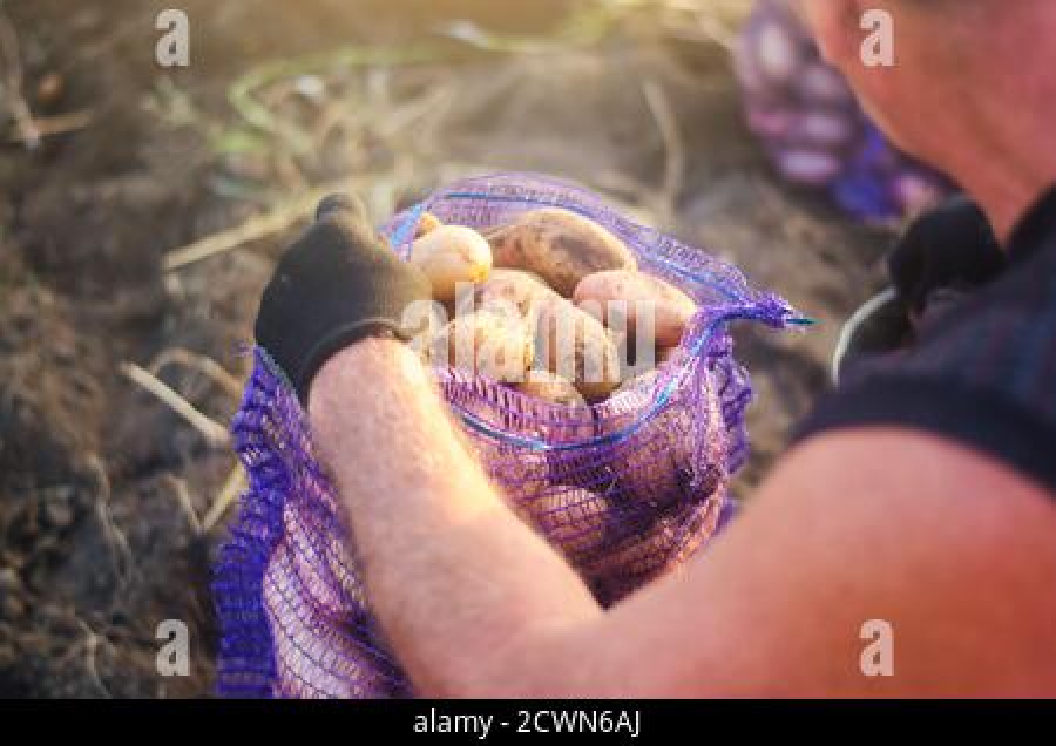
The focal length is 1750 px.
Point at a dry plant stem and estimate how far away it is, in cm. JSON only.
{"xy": [252, 228], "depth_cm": 172.3}
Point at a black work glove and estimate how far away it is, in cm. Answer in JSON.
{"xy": [334, 292], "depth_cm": 99.4}
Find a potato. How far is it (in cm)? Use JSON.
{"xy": [559, 247], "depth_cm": 119.9}
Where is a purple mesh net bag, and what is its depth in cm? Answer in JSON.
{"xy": [529, 446], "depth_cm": 105.0}
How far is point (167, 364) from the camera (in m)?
1.592
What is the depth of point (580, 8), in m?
2.133
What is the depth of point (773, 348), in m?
1.704
